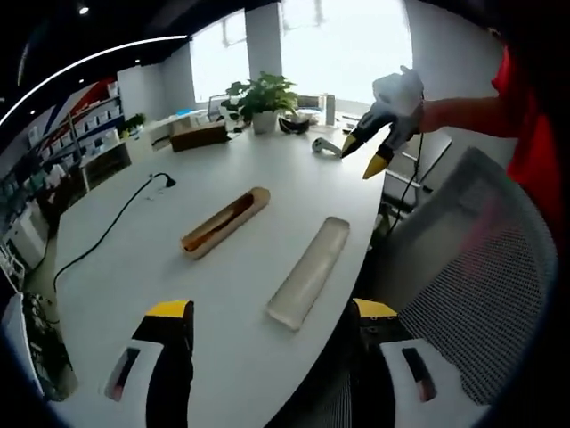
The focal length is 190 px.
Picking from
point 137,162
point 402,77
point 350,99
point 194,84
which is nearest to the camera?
point 402,77

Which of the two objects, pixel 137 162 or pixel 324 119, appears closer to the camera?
pixel 137 162

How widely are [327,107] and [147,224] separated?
3.959 ft

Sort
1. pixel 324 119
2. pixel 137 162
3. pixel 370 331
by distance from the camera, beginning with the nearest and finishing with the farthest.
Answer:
pixel 370 331 → pixel 137 162 → pixel 324 119

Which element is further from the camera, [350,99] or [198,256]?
[350,99]

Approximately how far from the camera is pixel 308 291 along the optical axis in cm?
26.8

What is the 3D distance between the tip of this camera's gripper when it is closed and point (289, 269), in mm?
182

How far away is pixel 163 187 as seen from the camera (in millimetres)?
552

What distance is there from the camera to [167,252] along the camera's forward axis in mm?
332

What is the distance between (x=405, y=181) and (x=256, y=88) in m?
1.01

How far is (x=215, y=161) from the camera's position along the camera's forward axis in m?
0.68

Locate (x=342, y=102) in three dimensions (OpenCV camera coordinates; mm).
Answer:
(844, -1502, 2053)

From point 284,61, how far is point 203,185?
2682 mm

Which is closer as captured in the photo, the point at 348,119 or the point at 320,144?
the point at 320,144

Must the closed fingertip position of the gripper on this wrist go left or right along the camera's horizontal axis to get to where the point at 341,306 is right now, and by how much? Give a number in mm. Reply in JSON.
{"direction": "right", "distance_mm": 95}

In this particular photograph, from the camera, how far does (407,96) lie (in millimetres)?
187

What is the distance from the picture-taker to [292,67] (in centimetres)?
208.3

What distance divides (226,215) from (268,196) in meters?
0.11

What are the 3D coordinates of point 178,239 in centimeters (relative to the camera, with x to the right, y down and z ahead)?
(-21.4, 4.9, 36.3)

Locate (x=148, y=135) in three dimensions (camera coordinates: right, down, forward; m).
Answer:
(-1.986, -1.239, 2.180)

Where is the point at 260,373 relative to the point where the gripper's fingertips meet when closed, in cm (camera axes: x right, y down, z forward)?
(-2.0, 14.5, 5.0)

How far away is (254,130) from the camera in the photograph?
99.4 centimetres

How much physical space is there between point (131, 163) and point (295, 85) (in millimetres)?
2678

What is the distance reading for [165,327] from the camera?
6.8 cm

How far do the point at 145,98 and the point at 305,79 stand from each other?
14.421 feet

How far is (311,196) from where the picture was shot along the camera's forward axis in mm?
465

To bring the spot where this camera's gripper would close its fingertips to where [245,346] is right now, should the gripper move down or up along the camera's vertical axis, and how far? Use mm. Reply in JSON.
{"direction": "down", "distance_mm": 121}
